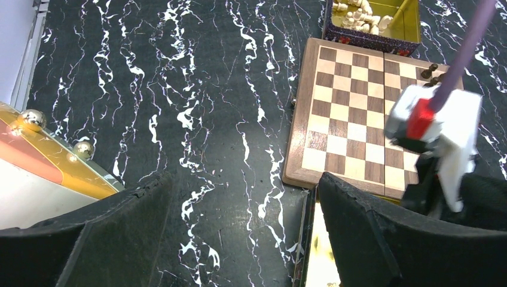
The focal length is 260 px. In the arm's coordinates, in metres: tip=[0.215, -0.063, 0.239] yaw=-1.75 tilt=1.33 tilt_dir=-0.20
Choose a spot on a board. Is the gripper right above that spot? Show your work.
Board: pixel (347, 92)
Going straight down, the gripper lands at: (236, 231)
Offset right in the image ≈ 0.183 m
Offset up in the image ≈ 0.222 m
Image right, in the arm's axes = (cos(yaw), sin(yaw)) = (cos(-1.75), sin(-1.75)) = (-0.178, -0.984)
Image up, in the arm's axes = (-sin(yaw), cos(yaw)) = (0.984, -0.178)
Move = offset right * image right + offset up * image up = 0.183 * (-0.178, -0.984) + 0.222 * (0.984, -0.178) = (0.186, -0.220) m
Goal = tip + move = (0.215, -0.063) + (0.186, -0.220) = (0.401, -0.283) m
Length of the move = sqrt(0.186^2 + (-0.220)^2) = 0.288 m
Lined up (within 0.02 m)? 0.288 >= 0.02, so no
